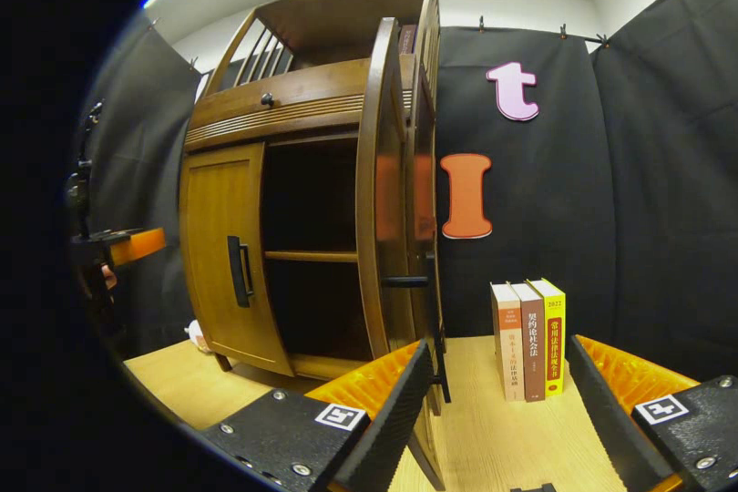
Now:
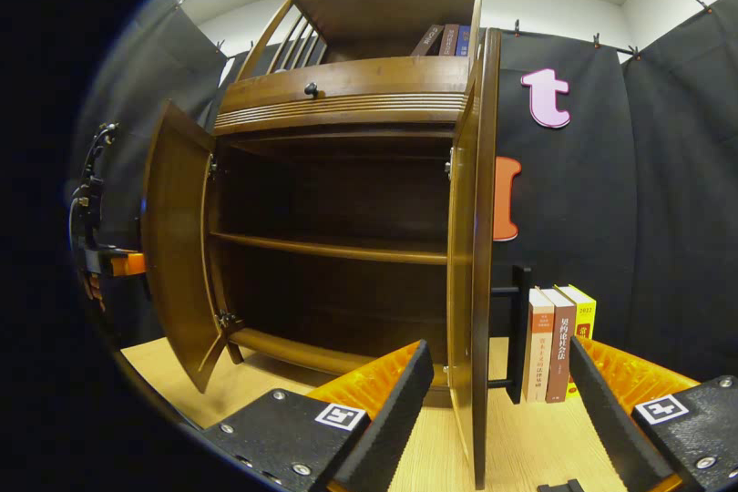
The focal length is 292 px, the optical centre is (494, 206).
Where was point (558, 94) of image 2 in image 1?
[525, 86]
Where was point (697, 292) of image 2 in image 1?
[682, 280]
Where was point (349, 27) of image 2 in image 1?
[312, 36]
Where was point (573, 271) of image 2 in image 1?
[551, 265]
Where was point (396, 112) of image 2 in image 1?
[345, 114]
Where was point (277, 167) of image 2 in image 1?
hidden
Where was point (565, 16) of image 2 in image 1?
[533, 11]
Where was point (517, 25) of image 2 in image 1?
[481, 21]
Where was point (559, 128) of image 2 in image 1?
[528, 121]
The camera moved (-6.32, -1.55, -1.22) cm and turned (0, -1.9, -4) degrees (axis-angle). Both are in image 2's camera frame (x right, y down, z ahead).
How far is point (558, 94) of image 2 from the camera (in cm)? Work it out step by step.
Match in image 1: (525, 86)
Lens distortion: too large to triangulate
Depth ≈ 107.6 cm
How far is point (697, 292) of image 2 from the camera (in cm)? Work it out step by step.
Match in image 1: (682, 280)
Lens distortion: too large to triangulate
Depth ≈ 73.2 cm
